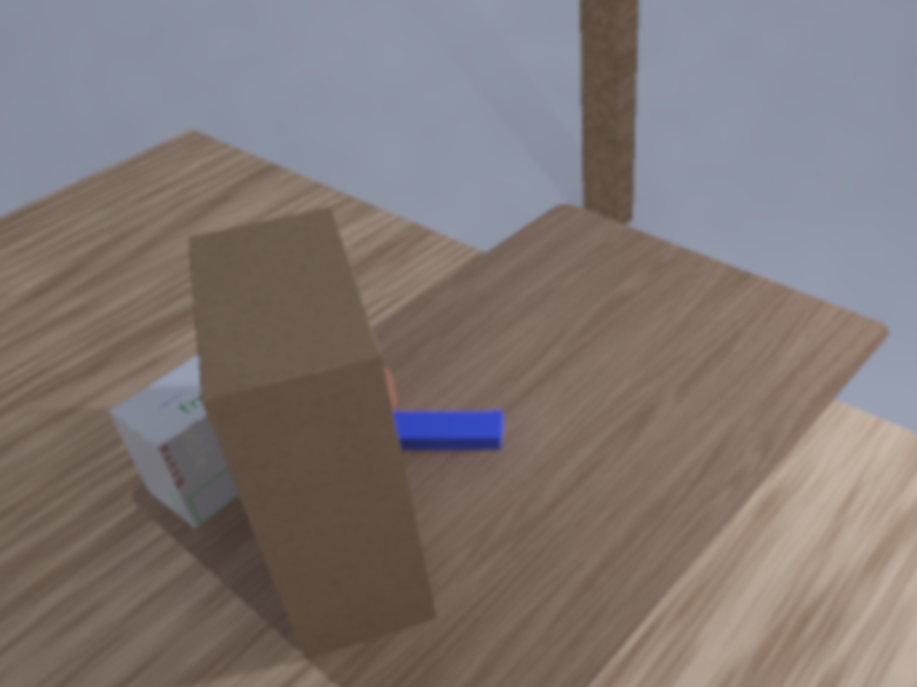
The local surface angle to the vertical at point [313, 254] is 90°.
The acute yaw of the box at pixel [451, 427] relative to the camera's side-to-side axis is 6°.
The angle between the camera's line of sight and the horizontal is 39°.
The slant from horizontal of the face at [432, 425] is 2°.
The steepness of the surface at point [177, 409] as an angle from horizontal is 0°.
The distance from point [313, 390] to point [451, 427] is 23.1 cm.
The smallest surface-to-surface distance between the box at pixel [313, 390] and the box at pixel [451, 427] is 0.7 cm.
